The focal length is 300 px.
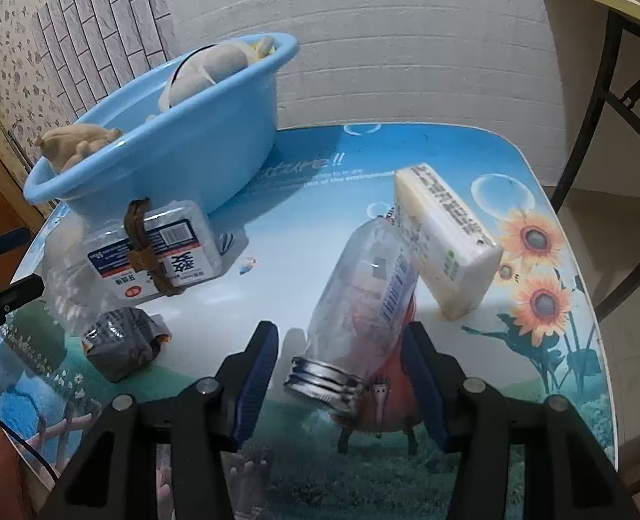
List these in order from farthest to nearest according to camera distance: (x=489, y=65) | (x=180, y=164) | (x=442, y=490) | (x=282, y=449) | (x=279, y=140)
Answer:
(x=489, y=65) > (x=279, y=140) > (x=180, y=164) > (x=282, y=449) > (x=442, y=490)

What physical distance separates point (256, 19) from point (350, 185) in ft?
2.059

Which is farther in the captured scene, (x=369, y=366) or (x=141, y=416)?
(x=369, y=366)

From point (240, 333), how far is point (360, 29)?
684mm

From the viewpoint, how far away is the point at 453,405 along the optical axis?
0.225 feet

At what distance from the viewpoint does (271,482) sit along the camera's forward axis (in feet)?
0.333

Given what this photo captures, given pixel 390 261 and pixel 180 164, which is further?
pixel 180 164

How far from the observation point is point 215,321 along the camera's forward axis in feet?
0.515

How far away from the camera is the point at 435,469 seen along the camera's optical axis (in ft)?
0.308

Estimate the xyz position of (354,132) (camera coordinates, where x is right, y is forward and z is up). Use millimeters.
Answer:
(30, 253, 116)

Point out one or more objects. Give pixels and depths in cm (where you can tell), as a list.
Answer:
- tissue pack [446, 238]: 10.8 cm
- clear jar [363, 301]

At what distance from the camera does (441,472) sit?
9.2 centimetres

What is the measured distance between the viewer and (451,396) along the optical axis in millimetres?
71

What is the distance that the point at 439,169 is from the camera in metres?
0.203

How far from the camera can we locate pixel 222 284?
172 millimetres

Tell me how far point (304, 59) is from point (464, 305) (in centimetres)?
70.7

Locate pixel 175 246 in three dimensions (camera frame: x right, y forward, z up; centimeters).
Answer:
(-7.9, 14.9, 0.7)

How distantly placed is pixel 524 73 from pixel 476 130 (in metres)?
0.566
